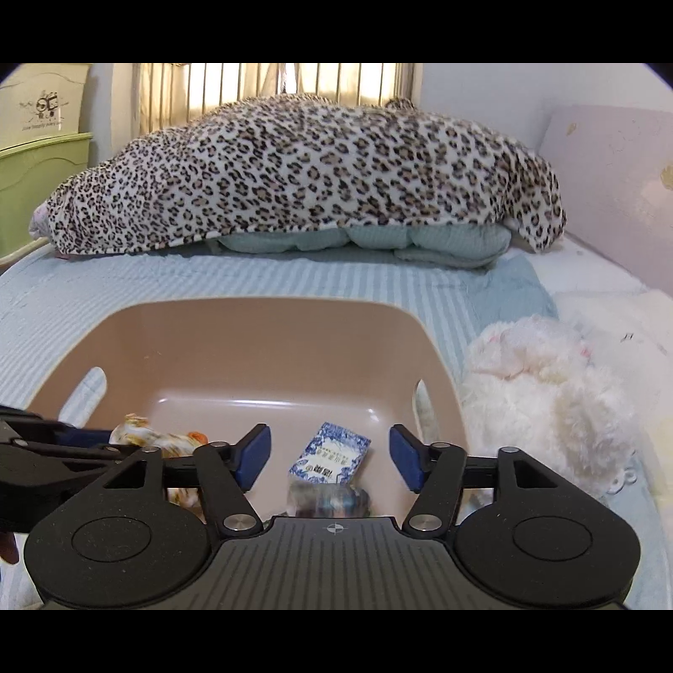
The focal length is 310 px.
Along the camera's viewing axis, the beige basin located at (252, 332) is 28.0 centimetres out.
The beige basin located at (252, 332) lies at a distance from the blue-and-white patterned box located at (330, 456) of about 13.0 centimetres.
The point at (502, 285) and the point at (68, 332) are 81.5 centimetres apart.
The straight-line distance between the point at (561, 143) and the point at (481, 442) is 128.5 centimetres.
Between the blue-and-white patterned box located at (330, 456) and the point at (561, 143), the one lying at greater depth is the point at (561, 143).
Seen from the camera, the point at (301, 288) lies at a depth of 54.6 centimetres.
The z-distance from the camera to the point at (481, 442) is 20.2 centimetres.
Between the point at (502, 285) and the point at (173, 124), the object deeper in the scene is the point at (173, 124).
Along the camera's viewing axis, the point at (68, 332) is 39.1 centimetres out.
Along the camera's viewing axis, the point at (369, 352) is 28.4 centimetres out.
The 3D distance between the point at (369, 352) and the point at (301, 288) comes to 30.1 centimetres.
